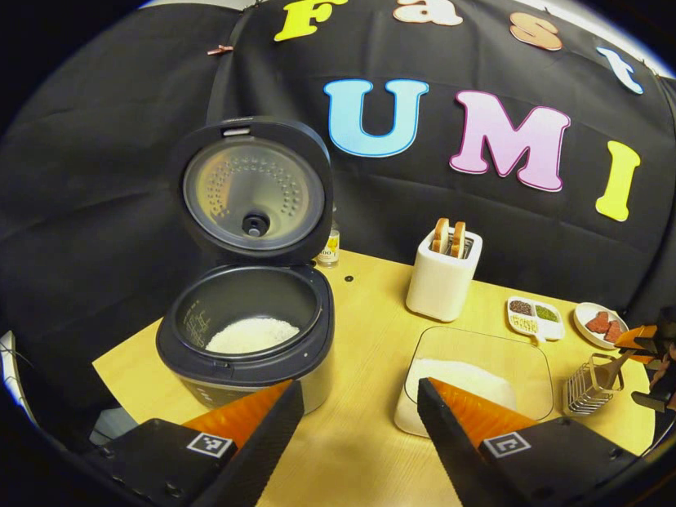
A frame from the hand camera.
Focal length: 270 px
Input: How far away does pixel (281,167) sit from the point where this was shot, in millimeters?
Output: 301
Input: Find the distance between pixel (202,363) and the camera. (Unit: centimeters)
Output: 22.5
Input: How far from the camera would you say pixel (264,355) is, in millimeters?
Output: 238
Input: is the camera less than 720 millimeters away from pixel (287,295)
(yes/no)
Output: Yes
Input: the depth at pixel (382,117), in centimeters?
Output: 65.8
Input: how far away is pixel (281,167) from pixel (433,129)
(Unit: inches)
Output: 20.9
